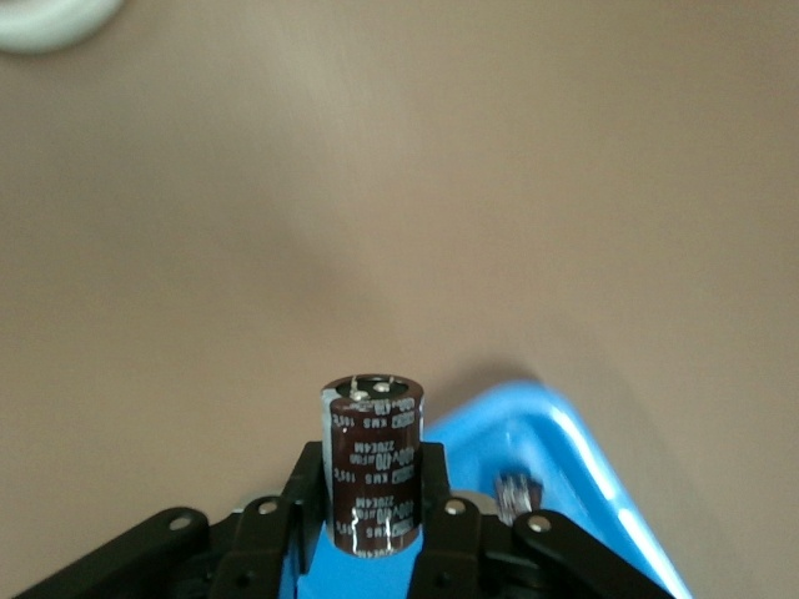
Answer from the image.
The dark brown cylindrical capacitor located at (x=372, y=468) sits 0.134 meters from the camera.
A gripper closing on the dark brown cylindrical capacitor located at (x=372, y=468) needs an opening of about 0.028 meters.
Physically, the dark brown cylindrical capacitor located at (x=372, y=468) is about 0.052 meters in length.
